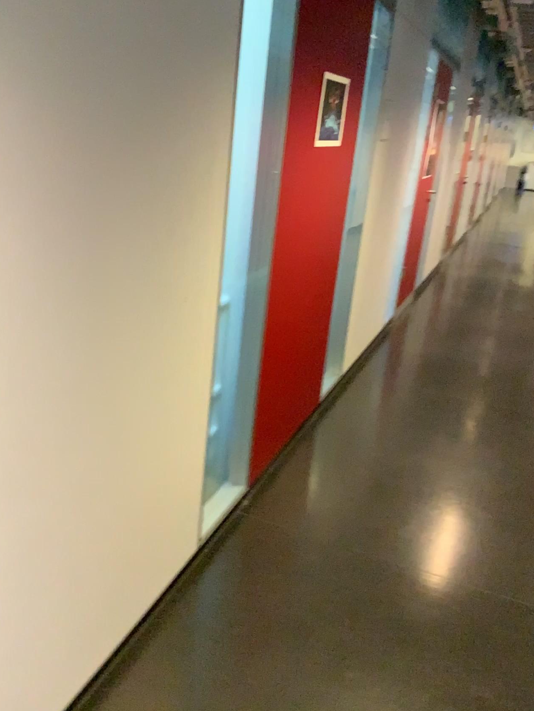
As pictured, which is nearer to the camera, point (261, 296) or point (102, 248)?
point (102, 248)

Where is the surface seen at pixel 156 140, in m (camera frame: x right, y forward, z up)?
(-0.26, 1.55, 0.50)

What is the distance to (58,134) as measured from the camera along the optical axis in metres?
1.23

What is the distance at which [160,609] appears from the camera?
86.2 inches

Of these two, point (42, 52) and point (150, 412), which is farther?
point (150, 412)

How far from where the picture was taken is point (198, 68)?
169 cm

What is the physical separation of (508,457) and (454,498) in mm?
637

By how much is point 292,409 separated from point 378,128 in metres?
1.63

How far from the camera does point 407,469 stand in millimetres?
3311

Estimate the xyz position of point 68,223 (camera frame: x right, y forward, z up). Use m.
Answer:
(-0.39, 1.31, 0.26)

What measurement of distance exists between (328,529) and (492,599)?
66cm

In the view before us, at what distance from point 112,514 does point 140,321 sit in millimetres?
510

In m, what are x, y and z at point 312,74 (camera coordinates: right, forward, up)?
(0.17, 2.56, 1.08)

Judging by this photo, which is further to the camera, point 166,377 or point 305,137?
point 305,137

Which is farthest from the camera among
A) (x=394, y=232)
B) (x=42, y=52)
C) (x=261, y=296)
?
(x=394, y=232)

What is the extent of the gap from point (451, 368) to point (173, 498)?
3079 millimetres

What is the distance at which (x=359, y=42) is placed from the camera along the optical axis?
107 inches

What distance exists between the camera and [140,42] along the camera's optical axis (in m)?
1.42

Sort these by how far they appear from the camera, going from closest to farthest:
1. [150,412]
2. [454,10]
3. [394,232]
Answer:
1. [150,412]
2. [394,232]
3. [454,10]

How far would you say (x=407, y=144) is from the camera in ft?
13.0

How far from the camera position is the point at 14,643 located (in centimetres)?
144

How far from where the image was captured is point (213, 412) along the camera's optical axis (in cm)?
268

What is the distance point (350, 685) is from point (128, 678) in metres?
0.64
